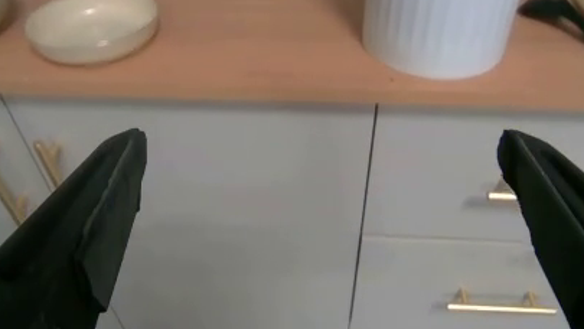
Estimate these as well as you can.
Distance of the spot at <22, 142> from the lens? -> 53 centimeters
Say the depth of the spot at <10, 58>. -> 47 centimeters
How far back from the lens is the spot at <179, 305>? -> 80 centimeters
What is the depth value of the spot at <317, 280>? -> 70 centimeters
the depth at the spot at <189, 250>? -> 67 centimeters
Work out how far the spot at <335, 205> is from the camera's viewpoint. -> 56 centimeters
Can you tell how far the spot at <287, 208> is from the camera? -> 58 centimeters
